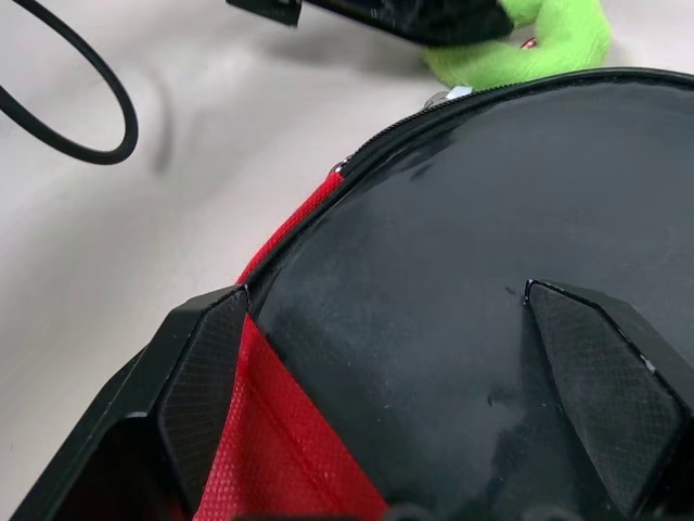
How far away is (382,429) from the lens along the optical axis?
3.76 inches

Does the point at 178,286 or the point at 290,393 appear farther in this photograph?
the point at 178,286

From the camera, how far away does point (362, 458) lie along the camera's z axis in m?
0.09

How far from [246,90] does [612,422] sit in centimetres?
19.5

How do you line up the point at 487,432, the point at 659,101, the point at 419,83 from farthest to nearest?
the point at 419,83 > the point at 659,101 > the point at 487,432

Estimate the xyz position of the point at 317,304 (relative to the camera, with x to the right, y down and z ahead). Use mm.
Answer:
(-7, 11, 113)

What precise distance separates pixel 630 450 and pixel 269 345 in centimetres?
7.5

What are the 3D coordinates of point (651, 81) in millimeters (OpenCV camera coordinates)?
(102, -60, 139)

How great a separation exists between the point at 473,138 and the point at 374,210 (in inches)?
1.63

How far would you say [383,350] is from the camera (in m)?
0.11

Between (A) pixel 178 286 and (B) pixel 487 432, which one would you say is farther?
(A) pixel 178 286

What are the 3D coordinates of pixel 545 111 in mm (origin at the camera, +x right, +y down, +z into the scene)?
(66, -49, 137)

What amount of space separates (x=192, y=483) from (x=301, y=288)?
0.186 ft

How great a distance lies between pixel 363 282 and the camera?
11.6cm

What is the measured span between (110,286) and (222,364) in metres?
0.09

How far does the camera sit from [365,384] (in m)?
0.10

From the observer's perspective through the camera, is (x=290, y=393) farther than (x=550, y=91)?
No

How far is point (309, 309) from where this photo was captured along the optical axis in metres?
0.11

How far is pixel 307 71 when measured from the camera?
0.664ft

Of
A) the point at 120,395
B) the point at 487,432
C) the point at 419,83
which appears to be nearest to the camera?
the point at 120,395

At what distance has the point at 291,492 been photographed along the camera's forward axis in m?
0.09

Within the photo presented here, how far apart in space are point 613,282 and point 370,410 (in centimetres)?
7.0

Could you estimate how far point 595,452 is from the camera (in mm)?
75
